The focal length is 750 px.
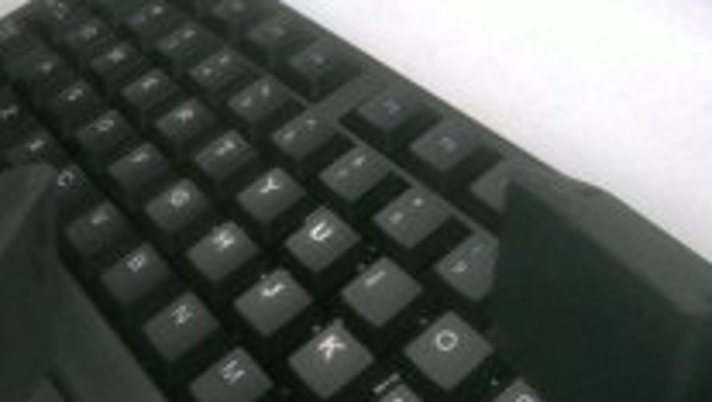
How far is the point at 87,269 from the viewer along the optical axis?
6.97 inches

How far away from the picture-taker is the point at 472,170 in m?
0.190

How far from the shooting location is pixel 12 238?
0.251 ft

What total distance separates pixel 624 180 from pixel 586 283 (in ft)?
0.448

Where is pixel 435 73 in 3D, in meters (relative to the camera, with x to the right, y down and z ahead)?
(0.024, -0.040, 0.242)

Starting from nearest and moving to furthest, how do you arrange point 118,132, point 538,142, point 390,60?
point 118,132 → point 538,142 → point 390,60

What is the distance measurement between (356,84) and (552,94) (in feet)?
0.203

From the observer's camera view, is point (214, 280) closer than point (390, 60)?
Yes

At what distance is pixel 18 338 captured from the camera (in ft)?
0.260

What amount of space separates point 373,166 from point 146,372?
73 mm

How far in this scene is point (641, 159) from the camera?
218 millimetres

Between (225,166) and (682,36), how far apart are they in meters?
0.149

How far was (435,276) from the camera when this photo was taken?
170 millimetres

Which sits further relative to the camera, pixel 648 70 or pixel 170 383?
pixel 648 70

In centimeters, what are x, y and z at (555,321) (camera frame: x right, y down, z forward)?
(2.2, 1.4, 9.2)

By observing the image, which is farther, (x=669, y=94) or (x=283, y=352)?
(x=669, y=94)

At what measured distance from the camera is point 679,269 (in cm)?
7.8

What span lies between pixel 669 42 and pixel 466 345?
5.44 inches

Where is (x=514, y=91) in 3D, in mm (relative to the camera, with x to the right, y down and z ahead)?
(46, -33, 237)

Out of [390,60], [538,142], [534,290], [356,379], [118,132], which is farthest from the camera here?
[390,60]

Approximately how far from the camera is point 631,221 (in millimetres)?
88

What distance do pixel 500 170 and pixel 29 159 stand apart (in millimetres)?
125

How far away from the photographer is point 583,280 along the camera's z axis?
8.6 cm
